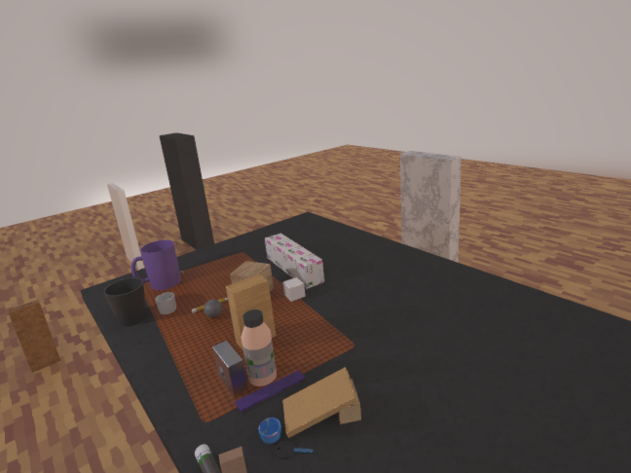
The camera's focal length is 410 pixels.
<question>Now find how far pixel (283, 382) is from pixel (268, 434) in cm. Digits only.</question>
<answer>9.5</answer>
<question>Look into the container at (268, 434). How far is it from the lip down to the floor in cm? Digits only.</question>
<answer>1.3</answer>
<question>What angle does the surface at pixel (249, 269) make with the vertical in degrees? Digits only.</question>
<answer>90</answer>
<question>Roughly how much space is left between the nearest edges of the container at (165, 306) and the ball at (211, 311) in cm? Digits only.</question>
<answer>8.2</answer>
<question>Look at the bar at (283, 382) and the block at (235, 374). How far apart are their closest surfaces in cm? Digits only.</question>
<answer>1.4</answer>
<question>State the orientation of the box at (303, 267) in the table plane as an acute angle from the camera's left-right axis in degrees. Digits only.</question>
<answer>59</answer>
